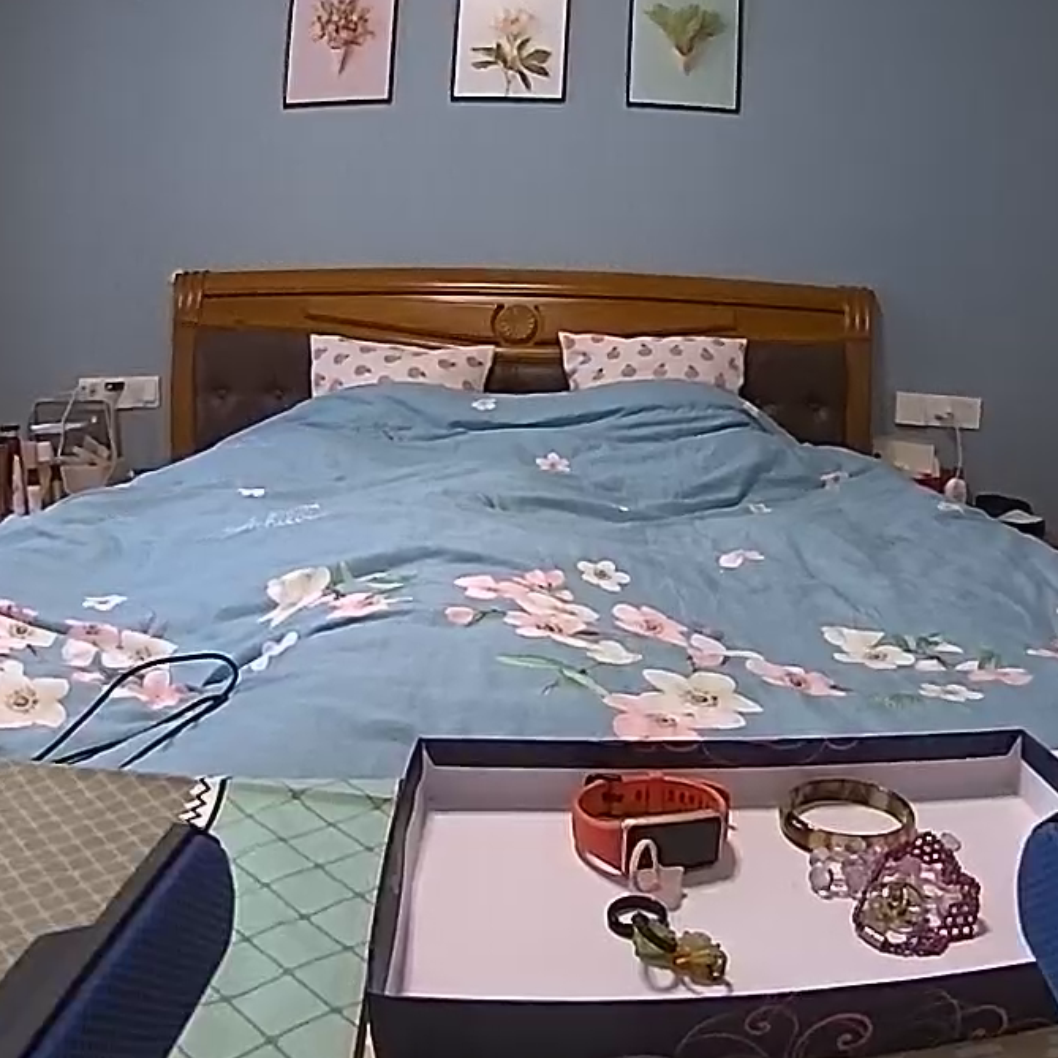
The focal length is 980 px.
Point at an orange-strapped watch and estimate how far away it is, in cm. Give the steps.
Position in the image: (633, 827)
Opposite edges: (571, 830), (726, 830)
Span in the image = 726 - 571 = 155 px
Real span ≈ 6.3 cm
Distance from the camera = focal length · real span / span in the image = 980 · 6.3 / 155 = 39.8 cm
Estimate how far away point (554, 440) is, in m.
2.027
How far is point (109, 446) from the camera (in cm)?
239.4
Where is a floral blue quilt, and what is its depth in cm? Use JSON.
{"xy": [642, 563], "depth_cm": 116.4}
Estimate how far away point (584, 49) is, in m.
2.305
